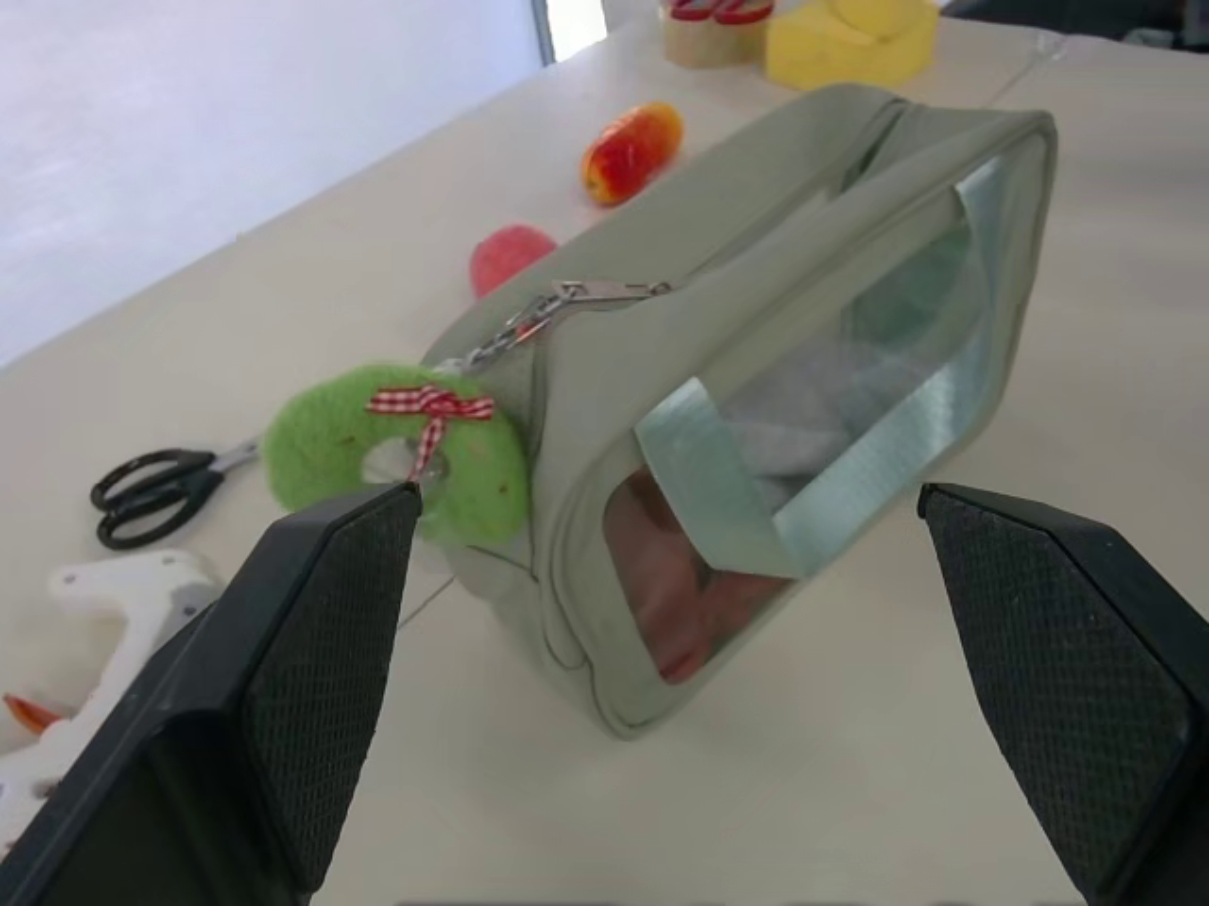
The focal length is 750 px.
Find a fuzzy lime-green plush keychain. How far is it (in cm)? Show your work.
Location: (333, 433)
Endpoints: (275, 420), (527, 476)
Size in pixels = sqrt((527 - 275)^2 + (476 - 420)^2) = 258 px
Actual size ≈ 6.7 cm
Depth = focal length * actual size / size in pixels = 750 * 6.7 / 258 = 19.5 cm
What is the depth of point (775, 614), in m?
0.303
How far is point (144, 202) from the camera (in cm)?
69.8
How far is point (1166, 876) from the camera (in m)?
0.062
